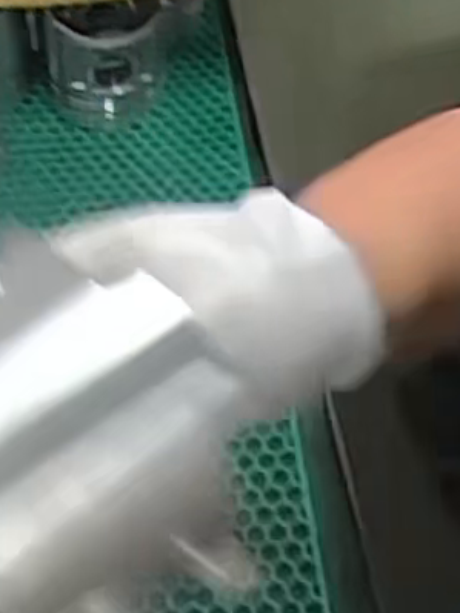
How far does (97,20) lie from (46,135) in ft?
0.318

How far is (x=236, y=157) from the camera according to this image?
29.27 inches

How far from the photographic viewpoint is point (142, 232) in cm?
24.1

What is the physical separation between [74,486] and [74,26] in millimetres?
593

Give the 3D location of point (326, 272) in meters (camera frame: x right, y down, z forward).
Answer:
(0.023, -0.008, 0.248)

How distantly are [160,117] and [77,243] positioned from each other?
552 millimetres

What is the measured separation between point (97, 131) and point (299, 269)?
0.547 m

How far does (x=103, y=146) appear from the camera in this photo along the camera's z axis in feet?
2.471

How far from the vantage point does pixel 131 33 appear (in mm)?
723

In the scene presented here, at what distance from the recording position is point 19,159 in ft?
2.400

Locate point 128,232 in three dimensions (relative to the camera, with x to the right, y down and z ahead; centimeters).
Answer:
(-2.5, -1.8, 24.3)

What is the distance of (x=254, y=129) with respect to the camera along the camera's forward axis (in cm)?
79.3

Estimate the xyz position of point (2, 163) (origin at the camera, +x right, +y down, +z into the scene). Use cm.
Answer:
(-16.6, -10.4, 71.8)

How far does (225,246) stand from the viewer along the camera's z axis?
24.0 cm

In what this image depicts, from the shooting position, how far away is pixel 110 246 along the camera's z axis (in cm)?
24.2

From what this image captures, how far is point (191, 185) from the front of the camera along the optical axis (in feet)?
2.383
